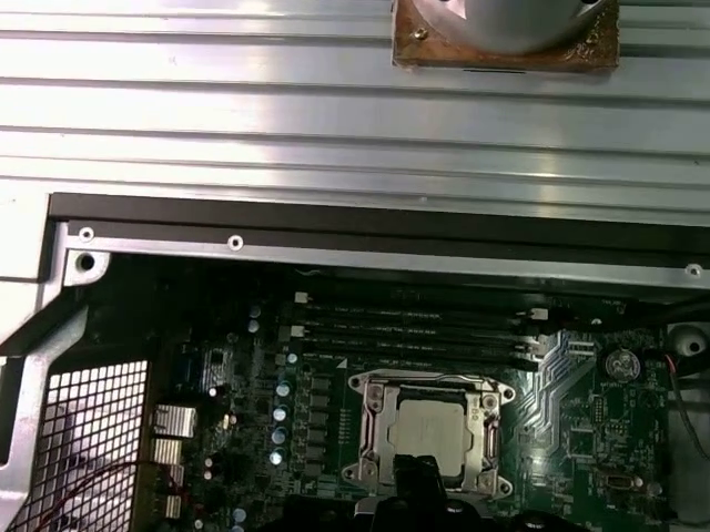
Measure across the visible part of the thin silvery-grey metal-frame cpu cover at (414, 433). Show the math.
True size ≈ 8.2 cm
Edge pixels: (360, 432), (498, 435)
Size in the image = √((498 − 360)² + (435 − 432)²) = 138 px
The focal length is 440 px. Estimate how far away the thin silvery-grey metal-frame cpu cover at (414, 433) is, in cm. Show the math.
Depth = focal length × true size ÷ size in the image = 440 × 8.2 ÷ 138 = 26.1 cm
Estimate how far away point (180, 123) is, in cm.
33.4
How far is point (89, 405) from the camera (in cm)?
20.3
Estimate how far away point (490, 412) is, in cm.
26.6
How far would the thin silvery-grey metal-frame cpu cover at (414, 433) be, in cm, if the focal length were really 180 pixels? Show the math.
Depth = focal length × true size ÷ size in the image = 180 × 8.2 ÷ 138 = 10.7 cm
